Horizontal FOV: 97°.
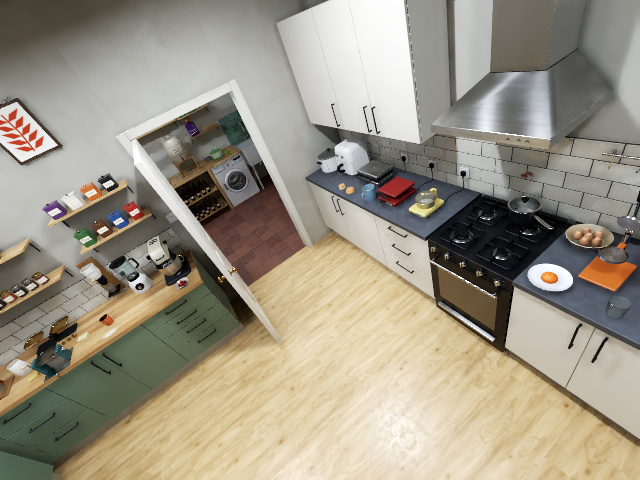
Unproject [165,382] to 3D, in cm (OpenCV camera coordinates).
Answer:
(-157.2, 145.0, 289.9)

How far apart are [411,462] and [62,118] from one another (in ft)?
11.318

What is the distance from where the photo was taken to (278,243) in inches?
163.85

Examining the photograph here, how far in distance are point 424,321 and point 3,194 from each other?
11.417ft

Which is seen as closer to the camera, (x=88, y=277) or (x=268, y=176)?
(x=88, y=277)

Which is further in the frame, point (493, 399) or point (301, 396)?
point (301, 396)

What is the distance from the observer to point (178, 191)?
5416 millimetres

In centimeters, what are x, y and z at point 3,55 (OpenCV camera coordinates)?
(-205.9, -120.0, 185.3)

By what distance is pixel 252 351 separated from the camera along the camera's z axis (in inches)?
114.49

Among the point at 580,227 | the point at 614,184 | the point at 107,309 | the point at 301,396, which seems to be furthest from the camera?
the point at 107,309

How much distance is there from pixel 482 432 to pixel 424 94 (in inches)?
87.26

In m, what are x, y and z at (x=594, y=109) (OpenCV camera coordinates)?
(1.203, -0.572, 1.248)

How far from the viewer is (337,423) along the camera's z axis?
2.168 meters

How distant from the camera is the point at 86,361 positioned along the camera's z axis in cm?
233.5

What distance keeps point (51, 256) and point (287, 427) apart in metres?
2.437

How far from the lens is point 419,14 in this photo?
156.7 centimetres

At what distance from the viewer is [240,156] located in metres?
5.175

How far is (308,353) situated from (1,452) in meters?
2.497

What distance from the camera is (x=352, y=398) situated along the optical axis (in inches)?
89.18

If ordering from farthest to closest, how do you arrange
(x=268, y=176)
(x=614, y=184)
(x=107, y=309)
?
(x=268, y=176) > (x=107, y=309) > (x=614, y=184)

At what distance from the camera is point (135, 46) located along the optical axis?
7.094 feet

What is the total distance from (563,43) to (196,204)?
223.54 inches

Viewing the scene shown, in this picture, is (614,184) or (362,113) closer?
(614,184)
